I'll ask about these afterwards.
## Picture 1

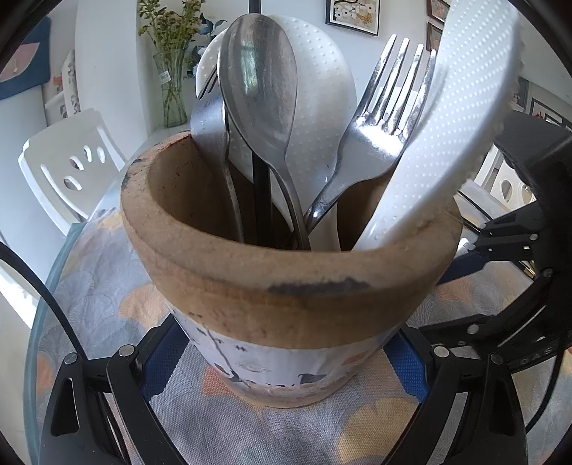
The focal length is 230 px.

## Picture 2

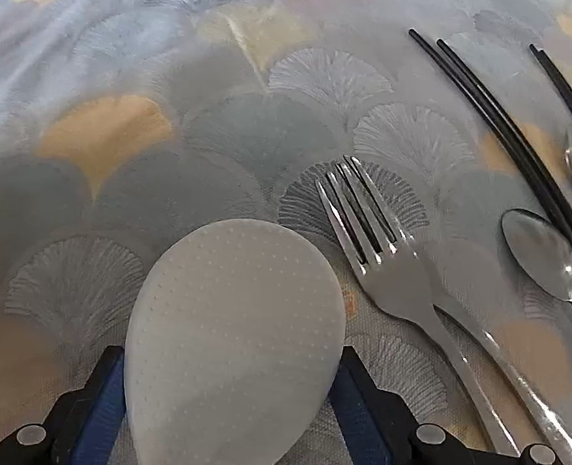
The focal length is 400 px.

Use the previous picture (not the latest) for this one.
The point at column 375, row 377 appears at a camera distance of 0.113 m.
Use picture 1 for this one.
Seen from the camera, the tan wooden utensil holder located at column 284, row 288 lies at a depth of 0.030 m.
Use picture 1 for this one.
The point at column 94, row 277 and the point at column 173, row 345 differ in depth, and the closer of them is the point at column 173, row 345.
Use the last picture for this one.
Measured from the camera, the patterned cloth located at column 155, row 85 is 0.162 m away.
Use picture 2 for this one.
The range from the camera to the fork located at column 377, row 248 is 0.141 m.
